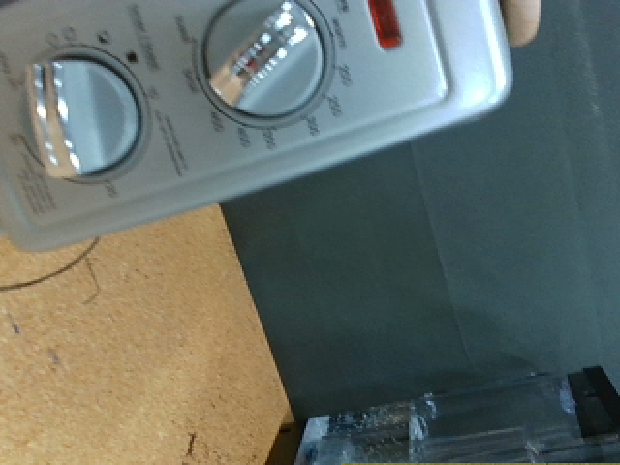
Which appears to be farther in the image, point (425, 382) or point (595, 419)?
point (425, 382)

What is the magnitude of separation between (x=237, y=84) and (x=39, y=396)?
0.212 metres

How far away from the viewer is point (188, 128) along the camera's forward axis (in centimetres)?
18.8

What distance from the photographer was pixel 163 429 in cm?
39.6

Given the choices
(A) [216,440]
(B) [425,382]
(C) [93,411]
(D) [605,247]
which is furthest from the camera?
(B) [425,382]

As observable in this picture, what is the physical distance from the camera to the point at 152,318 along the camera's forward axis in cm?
41.4

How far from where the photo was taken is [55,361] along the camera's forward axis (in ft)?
1.032

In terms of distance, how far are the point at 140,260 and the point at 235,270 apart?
166 millimetres

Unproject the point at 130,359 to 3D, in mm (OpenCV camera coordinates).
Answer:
(-120, 82, 378)

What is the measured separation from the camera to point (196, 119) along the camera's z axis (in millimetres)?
187

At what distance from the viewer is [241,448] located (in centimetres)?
49.8

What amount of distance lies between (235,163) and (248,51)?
0.035 metres

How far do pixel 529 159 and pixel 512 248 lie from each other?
83mm

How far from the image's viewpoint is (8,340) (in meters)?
0.288

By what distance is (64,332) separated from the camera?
328mm

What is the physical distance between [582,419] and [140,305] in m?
0.361

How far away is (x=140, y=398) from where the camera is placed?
0.379 m

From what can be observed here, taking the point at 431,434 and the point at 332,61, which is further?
the point at 431,434

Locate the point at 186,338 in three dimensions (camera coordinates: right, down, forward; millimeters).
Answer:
(-101, 83, 455)

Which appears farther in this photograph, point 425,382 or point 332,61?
point 425,382

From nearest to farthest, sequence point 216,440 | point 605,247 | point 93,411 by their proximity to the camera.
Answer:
point 93,411 → point 216,440 → point 605,247

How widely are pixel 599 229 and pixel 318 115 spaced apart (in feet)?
1.364

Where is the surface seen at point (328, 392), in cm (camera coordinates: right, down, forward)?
(1.0, 17.0, 62.4)
